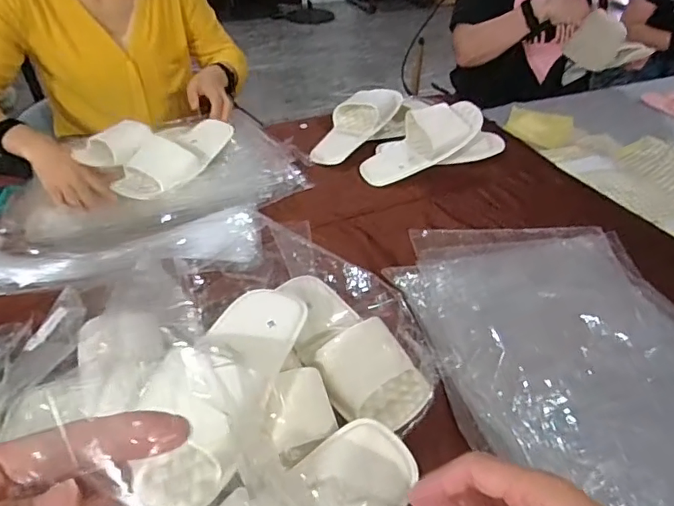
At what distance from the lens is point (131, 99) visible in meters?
1.154

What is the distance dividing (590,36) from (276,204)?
1.115 meters

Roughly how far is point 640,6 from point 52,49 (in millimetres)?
2039

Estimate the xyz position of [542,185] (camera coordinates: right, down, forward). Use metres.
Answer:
(0.363, -0.119, 0.907)

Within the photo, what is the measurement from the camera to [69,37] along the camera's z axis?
1074 mm

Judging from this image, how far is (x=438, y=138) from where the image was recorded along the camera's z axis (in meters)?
0.895

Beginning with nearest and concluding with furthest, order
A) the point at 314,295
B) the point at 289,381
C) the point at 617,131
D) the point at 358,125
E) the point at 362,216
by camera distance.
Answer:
1. the point at 289,381
2. the point at 314,295
3. the point at 362,216
4. the point at 358,125
5. the point at 617,131

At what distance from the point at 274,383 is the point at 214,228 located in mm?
348

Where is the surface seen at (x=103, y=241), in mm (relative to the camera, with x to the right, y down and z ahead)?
(-341, -17, 786)

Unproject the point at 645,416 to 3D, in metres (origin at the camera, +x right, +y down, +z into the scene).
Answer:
(0.305, 0.162, 0.501)

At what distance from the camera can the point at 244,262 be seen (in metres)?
0.727

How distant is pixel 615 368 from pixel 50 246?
0.749 meters

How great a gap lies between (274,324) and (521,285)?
1.090 ft

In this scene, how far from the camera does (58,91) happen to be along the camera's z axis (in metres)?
1.146

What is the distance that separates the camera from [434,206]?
2.783ft

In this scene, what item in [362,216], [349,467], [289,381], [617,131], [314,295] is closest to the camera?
[349,467]

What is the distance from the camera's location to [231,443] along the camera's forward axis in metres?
0.450

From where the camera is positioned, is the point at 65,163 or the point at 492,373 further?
the point at 65,163

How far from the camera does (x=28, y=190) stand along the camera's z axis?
2.901 feet

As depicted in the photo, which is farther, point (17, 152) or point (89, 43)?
point (89, 43)

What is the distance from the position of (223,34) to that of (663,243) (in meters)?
1.014

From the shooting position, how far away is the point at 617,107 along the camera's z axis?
1.483 m

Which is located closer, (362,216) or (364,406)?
(364,406)
